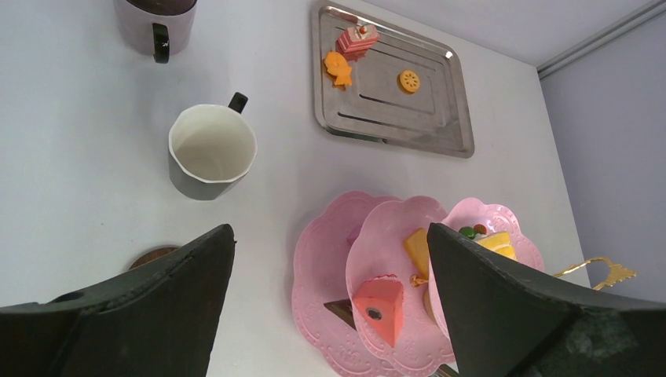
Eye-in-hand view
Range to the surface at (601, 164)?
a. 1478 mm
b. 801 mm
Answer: b.
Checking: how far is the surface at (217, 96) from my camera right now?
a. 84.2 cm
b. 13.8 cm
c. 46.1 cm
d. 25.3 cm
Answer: c.
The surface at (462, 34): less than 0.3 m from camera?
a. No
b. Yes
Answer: a.
